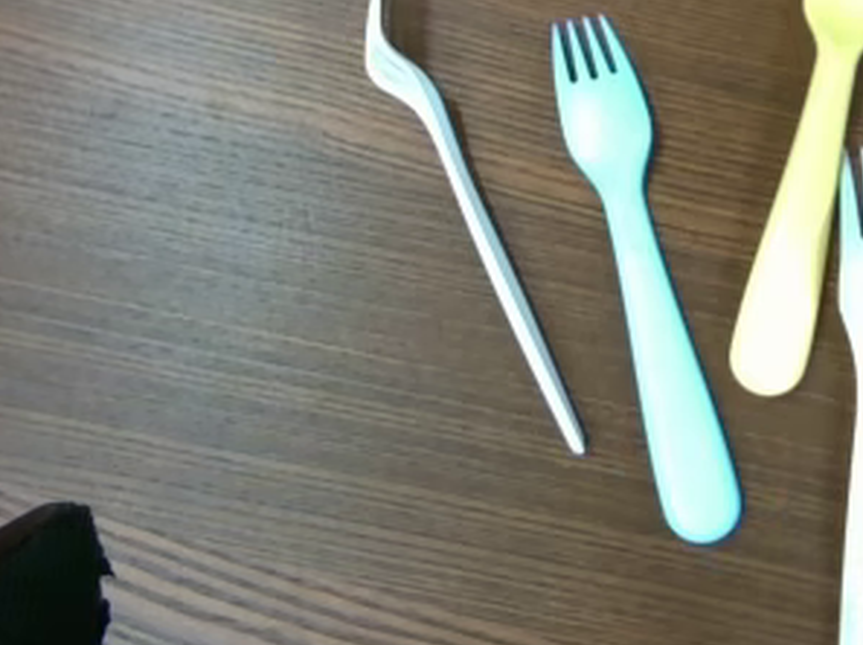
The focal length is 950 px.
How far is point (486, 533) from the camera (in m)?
0.267
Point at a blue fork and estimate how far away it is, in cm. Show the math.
Position in the image: (597, 82)
Edge pixels: (581, 21), (711, 542)
Span in the image = √((711 - 581)² + (542 - 21)²) = 537 px
Actual span ≈ 15.7 cm
Depth = focal length · actual span / span in the image = 950 · 15.7 / 537 = 27.8 cm
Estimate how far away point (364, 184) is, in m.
0.284
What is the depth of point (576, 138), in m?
0.275
